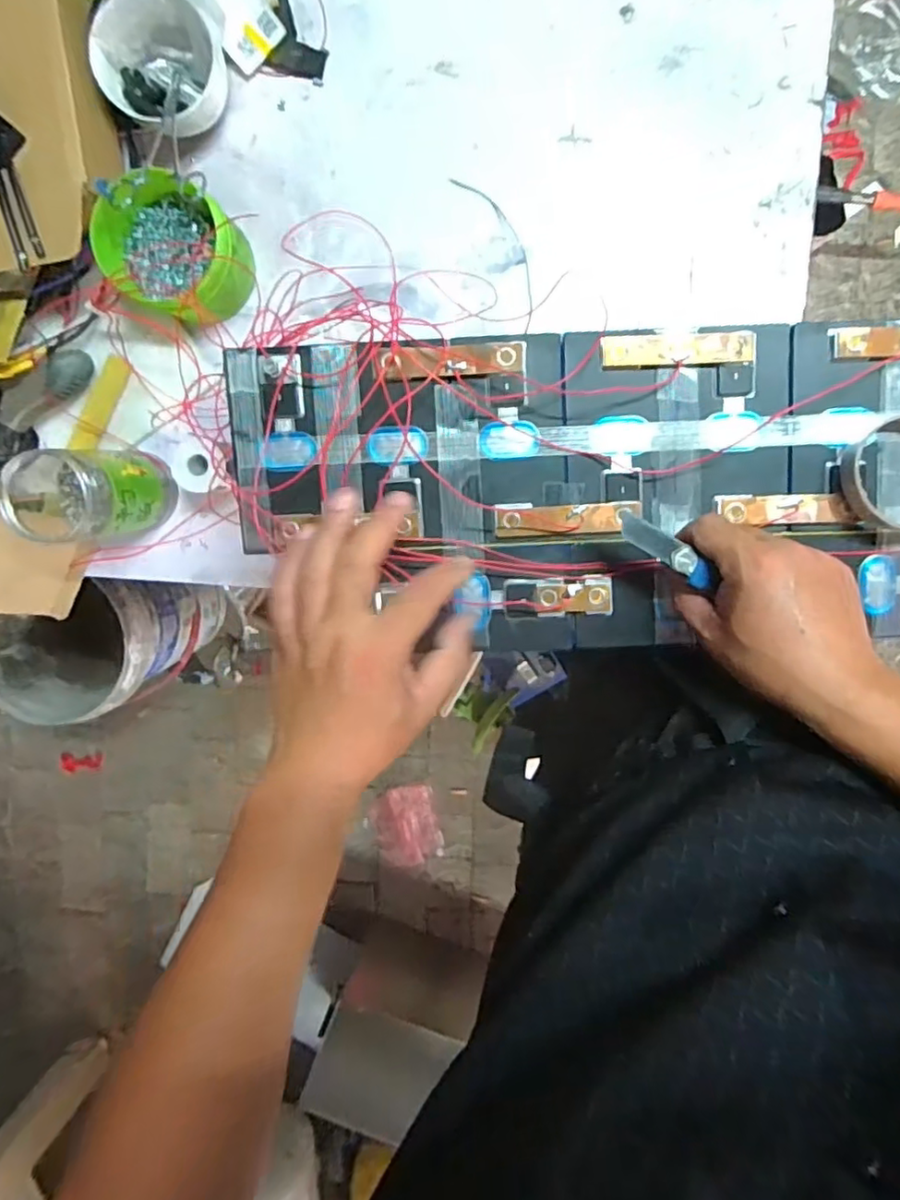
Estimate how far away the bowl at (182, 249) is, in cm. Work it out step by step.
Opposite edges: (90, 249), (252, 249)
Actual size ≈ 15.5 cm
Apparent size = 252 - 90 = 162 px
Focal length ≈ 610 px
Depth = focal length · actual size / apparent size = 610 · 15.5 / 162 = 58.4 cm
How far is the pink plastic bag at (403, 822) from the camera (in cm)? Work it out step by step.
Opposite edges: (408, 784), (408, 871)
Actual size ≈ 20.6 cm
Apparent size = 871 - 784 = 87 px
Depth = focal length · actual size / apparent size = 610 · 20.6 / 87 = 144.4 cm
